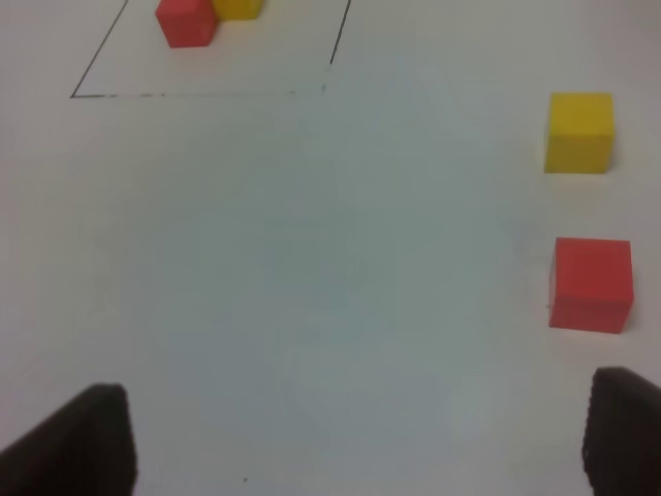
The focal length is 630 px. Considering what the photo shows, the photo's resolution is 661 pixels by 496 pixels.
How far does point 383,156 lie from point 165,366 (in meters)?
0.209

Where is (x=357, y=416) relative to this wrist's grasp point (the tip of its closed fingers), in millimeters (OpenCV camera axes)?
(11, 60, 217)

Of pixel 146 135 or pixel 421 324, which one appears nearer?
pixel 421 324

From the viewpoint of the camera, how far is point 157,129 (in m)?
0.502

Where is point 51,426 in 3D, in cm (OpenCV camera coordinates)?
(-4.4, 2.8, 9.9)

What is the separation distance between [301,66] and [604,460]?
46.6 cm

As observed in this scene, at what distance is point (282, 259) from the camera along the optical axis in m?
0.408

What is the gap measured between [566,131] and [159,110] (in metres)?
0.315

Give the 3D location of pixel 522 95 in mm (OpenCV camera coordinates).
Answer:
(142, -115, 476)

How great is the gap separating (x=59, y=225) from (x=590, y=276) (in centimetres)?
35.0

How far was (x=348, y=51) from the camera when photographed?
0.537m

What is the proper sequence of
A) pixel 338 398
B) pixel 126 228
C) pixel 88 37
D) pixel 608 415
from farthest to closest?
pixel 88 37, pixel 126 228, pixel 338 398, pixel 608 415

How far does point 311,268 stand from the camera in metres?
0.401

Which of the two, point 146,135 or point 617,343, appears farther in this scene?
point 146,135

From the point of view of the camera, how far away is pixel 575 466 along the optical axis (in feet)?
1.014

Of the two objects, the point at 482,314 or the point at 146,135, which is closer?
the point at 482,314

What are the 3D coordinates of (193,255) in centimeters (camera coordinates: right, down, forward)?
(-9.3, 0.5, 41.9)

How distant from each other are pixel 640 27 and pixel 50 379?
0.503 meters

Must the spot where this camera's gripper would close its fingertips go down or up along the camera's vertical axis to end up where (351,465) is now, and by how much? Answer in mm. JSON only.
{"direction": "down", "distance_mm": 80}

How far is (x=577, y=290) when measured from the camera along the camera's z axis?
12.82 inches

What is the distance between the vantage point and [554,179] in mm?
422

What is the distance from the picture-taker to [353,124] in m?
0.480

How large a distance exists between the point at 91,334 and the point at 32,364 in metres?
0.037

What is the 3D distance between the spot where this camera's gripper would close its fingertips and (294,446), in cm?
22.5

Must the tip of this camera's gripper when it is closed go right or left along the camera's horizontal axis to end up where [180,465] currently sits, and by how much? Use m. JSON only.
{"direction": "left", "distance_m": 0.082}

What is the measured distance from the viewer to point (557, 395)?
0.332 metres

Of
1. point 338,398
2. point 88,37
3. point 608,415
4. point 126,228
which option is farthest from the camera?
point 88,37
